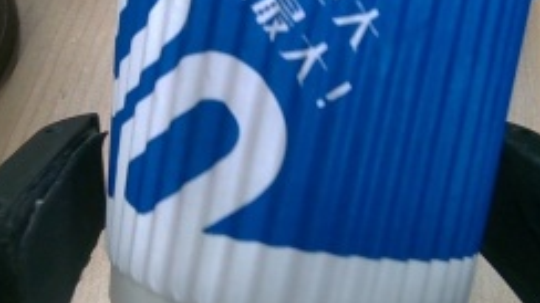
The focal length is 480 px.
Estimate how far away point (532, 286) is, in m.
0.07
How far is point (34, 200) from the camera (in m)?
0.07
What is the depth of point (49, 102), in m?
0.18
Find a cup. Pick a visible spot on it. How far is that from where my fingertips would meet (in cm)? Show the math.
Where the fingertips would meet: at (271, 147), depth: about 11.4 cm
Cup: at (315, 71), depth: about 5.5 cm
Forward = object depth - fingertip depth = 5.5 - 11.4 = -5.9 cm
Right of the fingertips: about 0.0 cm
Down from the fingertips: about -1.2 cm
Total distance = sqrt(forward^2 + right^2 + down^2) = sqrt((-5.9)^2 + 0.0^2 + (-1.2)^2) = 6.0 cm
